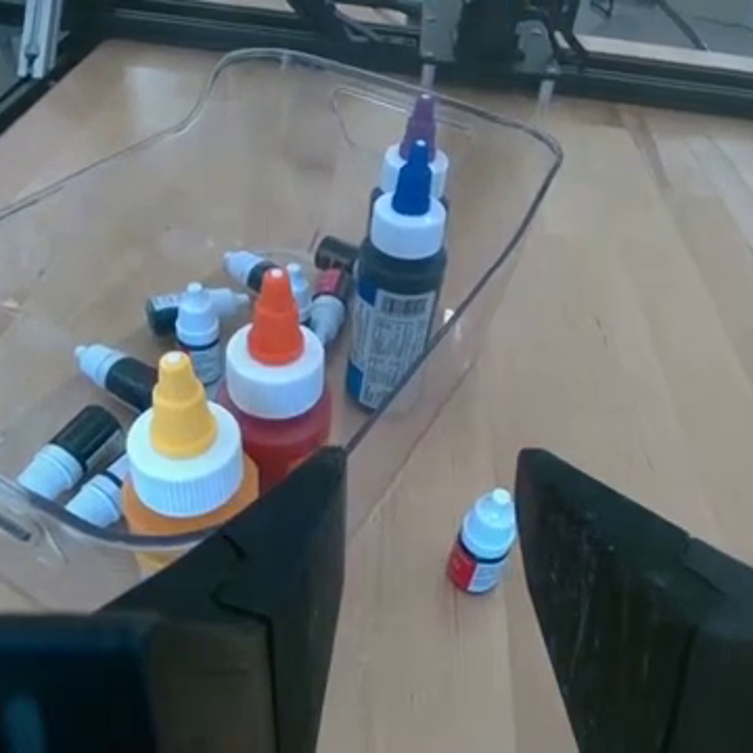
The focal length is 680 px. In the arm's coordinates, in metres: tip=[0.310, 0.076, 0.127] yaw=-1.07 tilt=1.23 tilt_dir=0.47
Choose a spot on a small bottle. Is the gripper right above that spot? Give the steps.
Small bottle: at (486, 540)
Spot straight below the gripper: below the picture
Error right in the picture ≈ 0.035 m
Error up in the picture ≈ 0.066 m
Picture right, in the arm's axes = (cos(yaw), sin(yaw)) = (cos(-1.07), sin(-1.07)) = (0.480, -0.877)
Picture up, in the arm's axes = (-sin(yaw), cos(yaw)) = (0.877, 0.480)
Move = error right * picture right + error up * picture up = 0.035 * (0.480, -0.877) + 0.066 * (0.877, 0.480) = (0.075, 0.001) m
Target = tip + move = (0.310, 0.076) + (0.075, 0.001) = (0.385, 0.077) m
Distance to move = sqrt(0.075^2 + 0.001^2) = 0.075 m
Lined up (within 0.02 m)? 0.075 >= 0.02, so no
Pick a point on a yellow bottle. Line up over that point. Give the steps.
Yellow bottle: at (193, 482)
Spot straight below the gripper: below the picture
Error right in the picture ≈ -0.048 m
Error up in the picture ≈ 0.029 m
Picture right, in the arm's axes = (cos(yaw), sin(yaw)) = (cos(-1.07), sin(-1.07)) = (0.480, -0.877)
Picture up, in the arm's axes = (-sin(yaw), cos(yaw)) = (0.877, 0.480)
Move = error right * picture right + error up * picture up = -0.048 * (0.480, -0.877) + 0.029 * (0.877, 0.480) = (0.002, 0.056) m
Target = tip + move = (0.310, 0.076) + (0.002, 0.056) = (0.312, 0.132) m
Distance to move = sqrt(0.002^2 + 0.056^2) = 0.056 m
Already lined up (within 0.02 m)? 0.056 >= 0.02, so no
